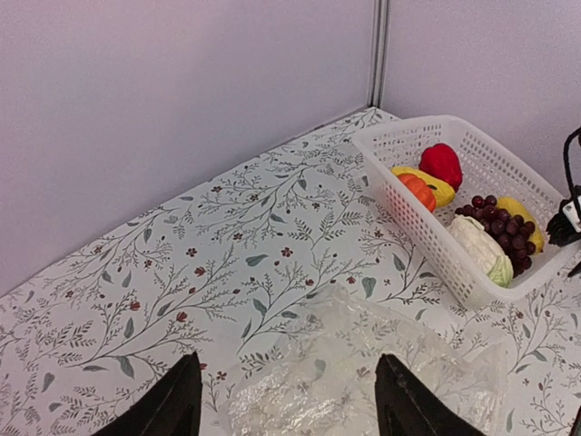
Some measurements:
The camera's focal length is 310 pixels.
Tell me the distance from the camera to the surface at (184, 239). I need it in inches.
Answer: 18.3 inches.
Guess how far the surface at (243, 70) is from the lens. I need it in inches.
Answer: 20.2 inches.
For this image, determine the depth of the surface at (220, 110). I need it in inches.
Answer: That's 20.8 inches.
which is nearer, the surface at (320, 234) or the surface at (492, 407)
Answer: The surface at (492, 407), I think.
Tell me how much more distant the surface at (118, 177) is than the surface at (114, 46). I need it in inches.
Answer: It's 4.4 inches deeper.
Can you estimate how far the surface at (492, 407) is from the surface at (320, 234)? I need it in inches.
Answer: Best guess: 13.4 inches.
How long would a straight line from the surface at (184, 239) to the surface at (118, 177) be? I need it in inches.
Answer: Approximately 6.1 inches.
